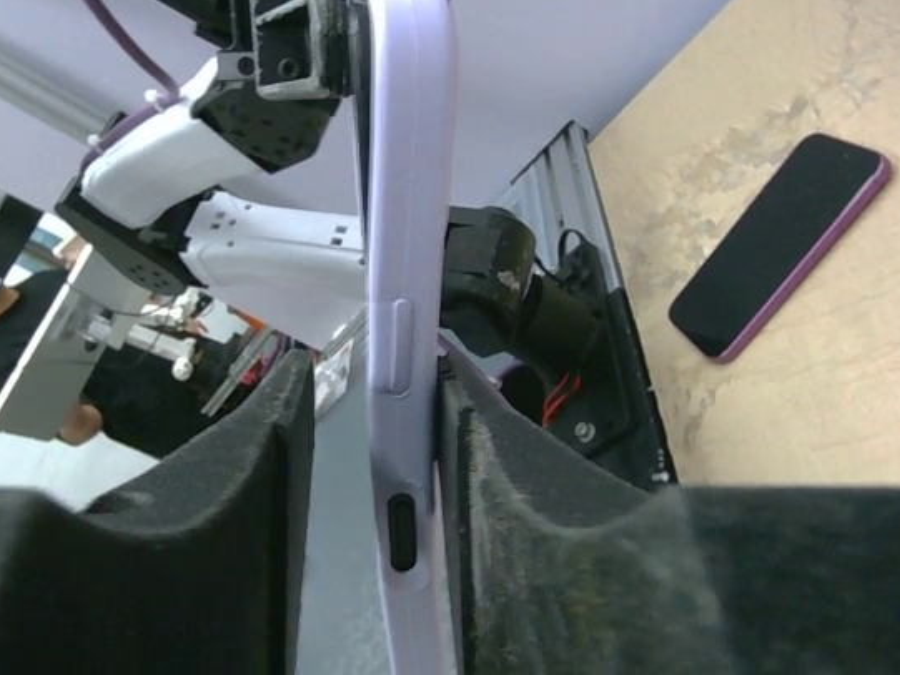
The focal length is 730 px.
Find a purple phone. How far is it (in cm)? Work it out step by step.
Location: (827, 183)
Opposite edges: (691, 340), (856, 147)
Size in pixels = sqrt((856 - 691)^2 + (340 - 147)^2) = 254 px
True size: about 14.4 cm
Depth = focal length * true size / size in pixels = 730 * 14.4 / 254 = 41.4 cm
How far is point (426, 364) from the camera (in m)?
0.115
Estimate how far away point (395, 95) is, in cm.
9.9
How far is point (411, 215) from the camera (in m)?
0.106
